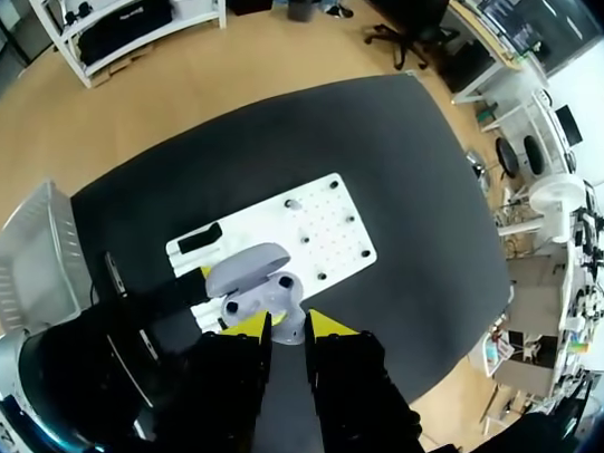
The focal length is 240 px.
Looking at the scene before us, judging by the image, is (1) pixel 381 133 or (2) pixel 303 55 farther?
(2) pixel 303 55

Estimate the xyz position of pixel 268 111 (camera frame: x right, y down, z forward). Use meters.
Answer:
(-0.059, -0.208, 0.387)

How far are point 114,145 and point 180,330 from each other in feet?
4.337

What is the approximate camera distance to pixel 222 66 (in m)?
1.209

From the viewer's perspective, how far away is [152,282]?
307mm

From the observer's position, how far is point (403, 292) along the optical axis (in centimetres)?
38.2

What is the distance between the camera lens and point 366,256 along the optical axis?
14.57 inches

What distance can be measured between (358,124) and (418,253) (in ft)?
0.882

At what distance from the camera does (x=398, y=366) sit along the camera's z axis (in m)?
0.361

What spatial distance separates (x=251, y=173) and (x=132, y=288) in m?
0.273

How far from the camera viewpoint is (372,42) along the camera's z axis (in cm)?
149.9

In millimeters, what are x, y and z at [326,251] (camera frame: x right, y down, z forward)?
(38, 38, 360)

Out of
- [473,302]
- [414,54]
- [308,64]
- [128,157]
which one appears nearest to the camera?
[473,302]

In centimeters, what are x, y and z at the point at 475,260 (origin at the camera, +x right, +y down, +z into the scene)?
(39.5, 7.6, 43.1)

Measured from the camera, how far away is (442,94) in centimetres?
159.5

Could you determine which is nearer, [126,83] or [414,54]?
[126,83]

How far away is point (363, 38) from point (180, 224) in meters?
2.105

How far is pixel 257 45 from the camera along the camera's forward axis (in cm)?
128.3

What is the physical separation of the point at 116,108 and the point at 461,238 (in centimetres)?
183.1

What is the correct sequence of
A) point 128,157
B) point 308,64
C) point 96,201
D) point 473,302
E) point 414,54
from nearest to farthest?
point 96,201 < point 473,302 < point 128,157 < point 308,64 < point 414,54

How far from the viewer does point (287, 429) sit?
0.304 m

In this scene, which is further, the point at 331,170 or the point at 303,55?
the point at 303,55

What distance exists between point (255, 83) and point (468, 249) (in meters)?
1.383
